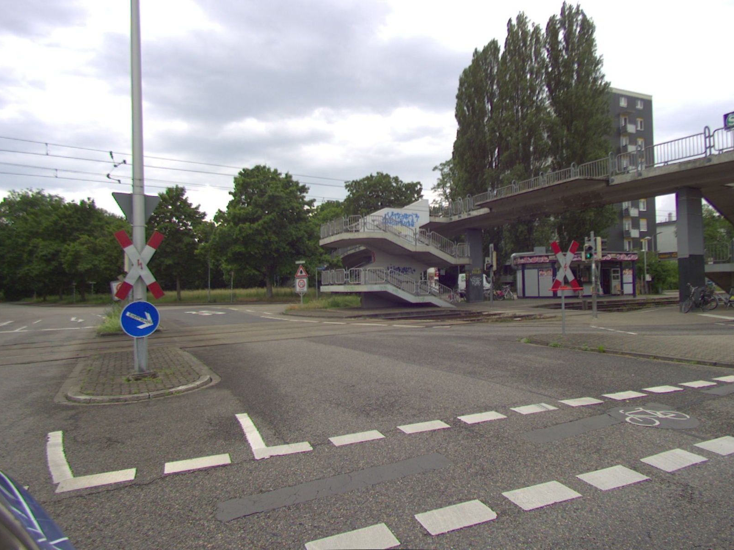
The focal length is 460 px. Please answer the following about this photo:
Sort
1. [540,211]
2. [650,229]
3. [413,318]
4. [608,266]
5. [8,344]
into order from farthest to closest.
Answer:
1. [650,229]
2. [608,266]
3. [540,211]
4. [413,318]
5. [8,344]

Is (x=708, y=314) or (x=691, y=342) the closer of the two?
(x=691, y=342)

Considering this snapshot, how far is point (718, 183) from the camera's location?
59.9ft

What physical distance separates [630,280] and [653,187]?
60.1 feet

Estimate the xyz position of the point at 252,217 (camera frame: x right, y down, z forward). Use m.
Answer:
(-10.90, -5.31, 44.21)

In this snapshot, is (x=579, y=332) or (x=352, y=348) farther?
(x=579, y=332)

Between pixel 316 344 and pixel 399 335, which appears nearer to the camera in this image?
pixel 316 344

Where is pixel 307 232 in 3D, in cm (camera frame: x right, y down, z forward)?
(-584, -412, 4557)

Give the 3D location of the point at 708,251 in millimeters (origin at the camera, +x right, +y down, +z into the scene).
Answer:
(15356, -1006, 20018)

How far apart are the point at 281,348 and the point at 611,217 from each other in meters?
51.7

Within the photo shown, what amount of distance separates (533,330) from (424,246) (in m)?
16.3

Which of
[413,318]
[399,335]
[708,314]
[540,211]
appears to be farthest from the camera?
[540,211]

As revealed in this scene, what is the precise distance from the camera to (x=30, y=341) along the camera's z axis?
52.7 feet

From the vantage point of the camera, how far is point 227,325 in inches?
800

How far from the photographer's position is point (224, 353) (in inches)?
436

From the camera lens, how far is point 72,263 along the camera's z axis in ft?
173

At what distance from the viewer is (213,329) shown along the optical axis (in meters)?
18.7

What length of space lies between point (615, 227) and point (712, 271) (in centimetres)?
3678

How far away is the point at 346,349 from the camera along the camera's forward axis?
10.7m

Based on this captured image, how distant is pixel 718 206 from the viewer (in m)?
22.5

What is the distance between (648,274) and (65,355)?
39016mm

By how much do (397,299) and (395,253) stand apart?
289 cm

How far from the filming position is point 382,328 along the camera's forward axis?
56.0ft
